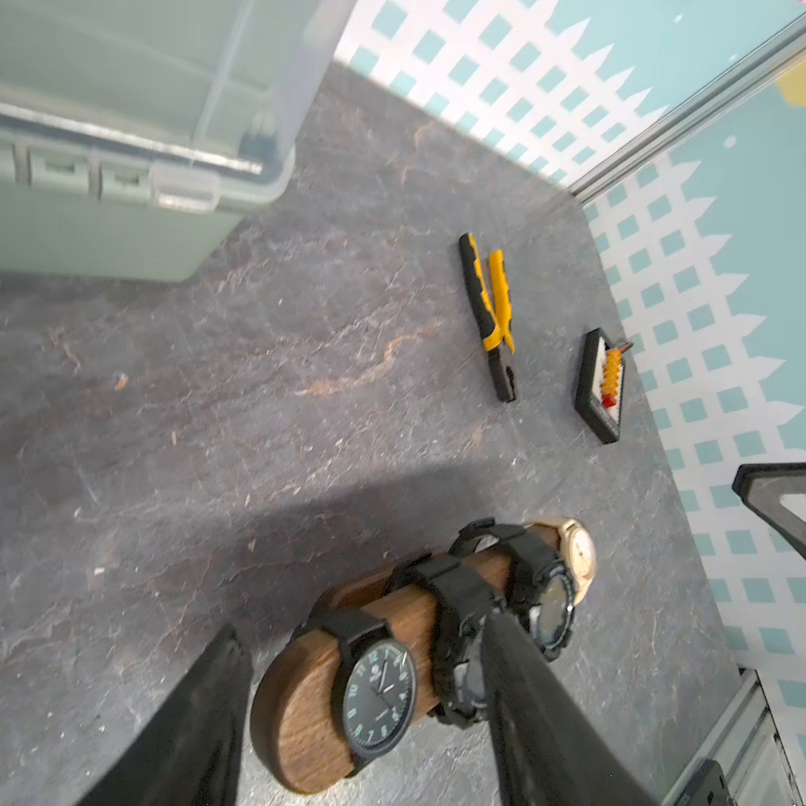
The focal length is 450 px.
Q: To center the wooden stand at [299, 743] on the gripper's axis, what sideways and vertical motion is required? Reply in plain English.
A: To center the wooden stand at [299, 743] on the tool axis, the gripper moves 2.4 centimetres to the left and 9.3 centimetres down.
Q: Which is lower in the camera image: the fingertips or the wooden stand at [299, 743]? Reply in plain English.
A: The wooden stand at [299, 743] is lower in the camera image.
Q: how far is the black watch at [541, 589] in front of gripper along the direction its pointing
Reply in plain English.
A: In the gripper's forward direction, the gap from the tips to the black watch at [541, 589] measures 11.0 centimetres.
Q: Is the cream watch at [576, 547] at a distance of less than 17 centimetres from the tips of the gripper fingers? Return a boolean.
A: false
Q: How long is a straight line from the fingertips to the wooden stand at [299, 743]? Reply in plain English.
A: From the fingertips, the distance to the wooden stand at [299, 743] comes to 10.0 centimetres.
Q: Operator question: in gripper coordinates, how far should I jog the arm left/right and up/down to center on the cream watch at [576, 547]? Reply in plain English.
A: The sideways and vertical offset from the gripper's axis to the cream watch at [576, 547] is 13.7 centimetres to the right and 12.8 centimetres down.
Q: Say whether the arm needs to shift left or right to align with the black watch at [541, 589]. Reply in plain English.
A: To reach the black watch at [541, 589], the hand has to go right.
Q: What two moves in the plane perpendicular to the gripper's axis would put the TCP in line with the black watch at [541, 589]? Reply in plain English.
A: In the gripper frame, pointing the fingers straight at the black watch at [541, 589] calls for a shift of 9.5 centimetres to the right and 11.2 centimetres down.
